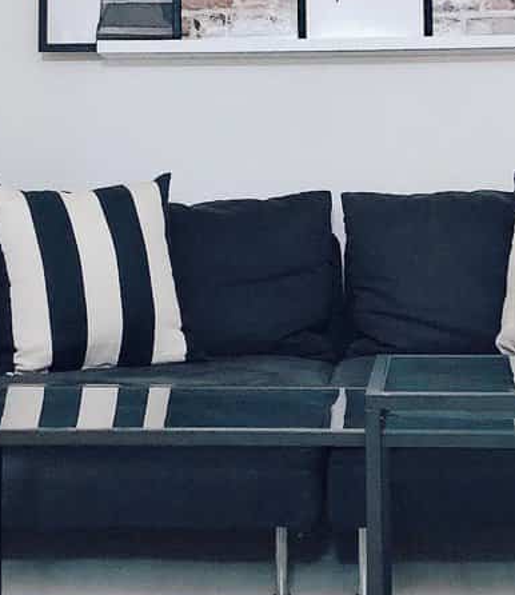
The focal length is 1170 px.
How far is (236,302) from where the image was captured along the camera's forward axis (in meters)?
2.70

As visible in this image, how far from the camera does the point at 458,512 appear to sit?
213 centimetres

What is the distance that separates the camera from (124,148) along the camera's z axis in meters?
3.05

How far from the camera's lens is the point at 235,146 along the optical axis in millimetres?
3021

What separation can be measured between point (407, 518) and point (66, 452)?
0.63m

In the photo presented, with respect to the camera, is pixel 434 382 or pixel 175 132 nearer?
pixel 434 382

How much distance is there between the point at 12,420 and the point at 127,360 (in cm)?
104

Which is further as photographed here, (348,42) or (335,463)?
(348,42)

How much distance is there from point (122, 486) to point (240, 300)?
0.68m

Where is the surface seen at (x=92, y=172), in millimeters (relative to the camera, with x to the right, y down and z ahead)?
(-428, -326, 3059)

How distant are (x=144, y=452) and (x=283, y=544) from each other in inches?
12.1

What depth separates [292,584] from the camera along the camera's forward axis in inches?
91.1

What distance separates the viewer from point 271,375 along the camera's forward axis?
7.83 ft

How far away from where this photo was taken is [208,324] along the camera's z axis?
2694 millimetres

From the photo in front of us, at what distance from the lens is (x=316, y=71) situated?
9.80 feet

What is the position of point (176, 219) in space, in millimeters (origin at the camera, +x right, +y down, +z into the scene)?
(-190, -185, 2767)

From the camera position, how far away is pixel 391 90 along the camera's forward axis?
2966 millimetres

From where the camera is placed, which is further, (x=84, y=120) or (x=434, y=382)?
(x=84, y=120)

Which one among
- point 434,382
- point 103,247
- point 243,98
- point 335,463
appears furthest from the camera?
point 243,98

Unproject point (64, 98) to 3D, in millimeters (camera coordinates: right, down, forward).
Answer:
(-500, -520, 3047)

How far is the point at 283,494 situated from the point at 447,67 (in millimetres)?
1328

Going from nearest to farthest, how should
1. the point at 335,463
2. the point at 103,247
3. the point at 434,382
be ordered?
1. the point at 434,382
2. the point at 335,463
3. the point at 103,247

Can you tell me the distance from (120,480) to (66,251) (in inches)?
23.4
